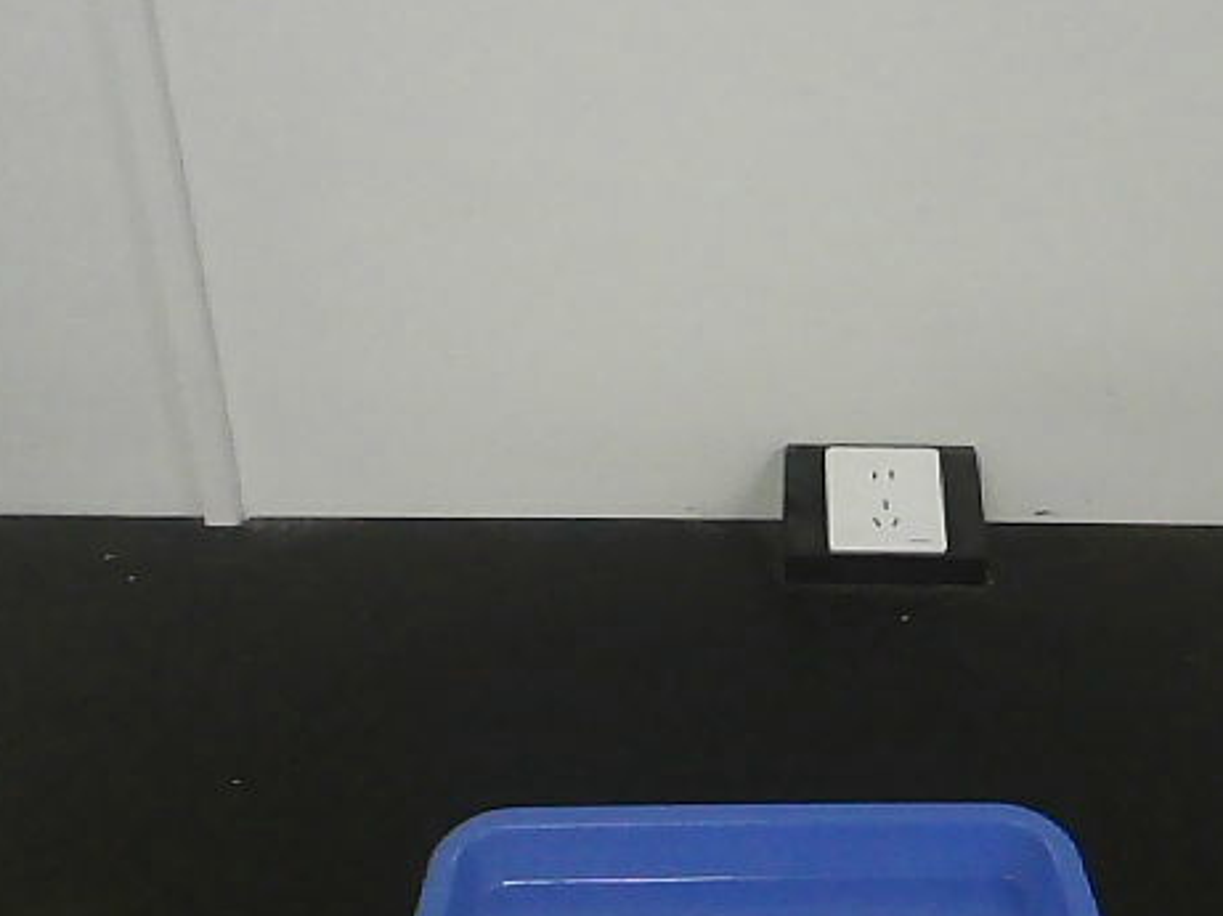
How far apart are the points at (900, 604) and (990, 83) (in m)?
0.365
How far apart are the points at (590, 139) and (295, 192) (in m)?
0.214
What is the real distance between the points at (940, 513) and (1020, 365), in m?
0.127
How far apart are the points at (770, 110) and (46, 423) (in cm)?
60.6
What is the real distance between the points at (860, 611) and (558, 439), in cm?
26.8
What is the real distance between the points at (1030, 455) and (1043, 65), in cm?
29.2
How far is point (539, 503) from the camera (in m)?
1.026
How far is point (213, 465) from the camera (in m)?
1.012
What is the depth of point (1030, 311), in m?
0.950
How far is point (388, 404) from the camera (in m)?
0.989
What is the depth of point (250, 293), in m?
0.962
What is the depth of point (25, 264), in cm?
95.0
